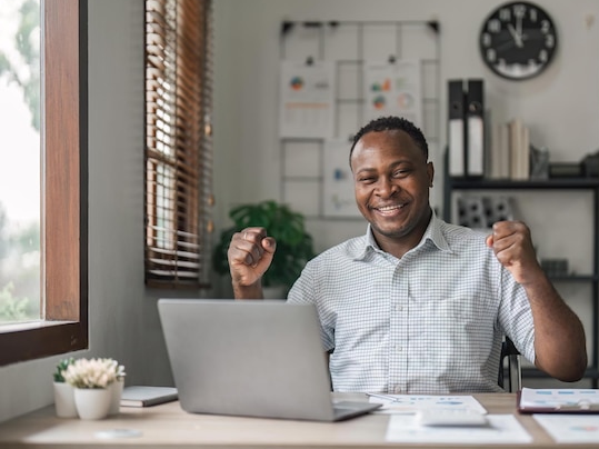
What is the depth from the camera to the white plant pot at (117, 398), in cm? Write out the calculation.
Edge pixels: (119, 378), (114, 414)
Actual size across the line of sight ≈ 6.2 cm
Size in the image = √((119 − 114)² + (414 − 378)²) = 36 px
Focal length ≈ 980 px
Distance = focal length × actual size / size in the image = 980 × 6.2 / 36 = 168.8 cm
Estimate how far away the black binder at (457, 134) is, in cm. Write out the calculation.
Edge pixels: (456, 80), (456, 177)
Actual size across the line of sight ≈ 38.2 cm
Size in the image = 177 − 80 = 97 px
Distance = focal length × actual size / size in the image = 980 × 38.2 / 97 = 385.9 cm
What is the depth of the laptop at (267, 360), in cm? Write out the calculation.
Edge pixels: (178, 395), (379, 406)
Actual size across the line of sight ≈ 31.8 cm
Size in the image = √((379 − 178)² + (406 − 395)²) = 201 px
Distance = focal length × actual size / size in the image = 980 × 31.8 / 201 = 155.0 cm
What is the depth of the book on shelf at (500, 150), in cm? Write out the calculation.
Edge pixels: (501, 122), (499, 178)
Actual size across the line of sight ≈ 22.4 cm
Size in the image = √((501 − 499)² + (178 − 122)²) = 56 px
Distance = focal length × actual size / size in the image = 980 × 22.4 / 56 = 392.0 cm
